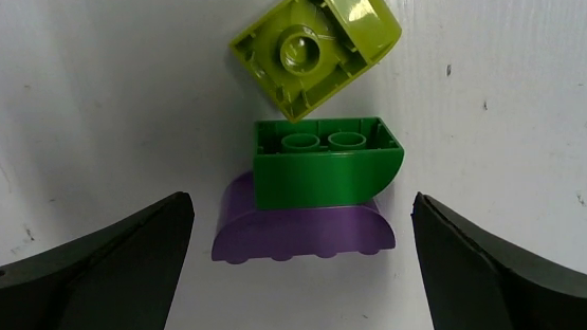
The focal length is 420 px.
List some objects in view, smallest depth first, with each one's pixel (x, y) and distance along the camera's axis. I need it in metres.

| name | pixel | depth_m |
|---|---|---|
| green toy block | [333, 162] | 0.128 |
| purple toy block | [244, 233] | 0.136 |

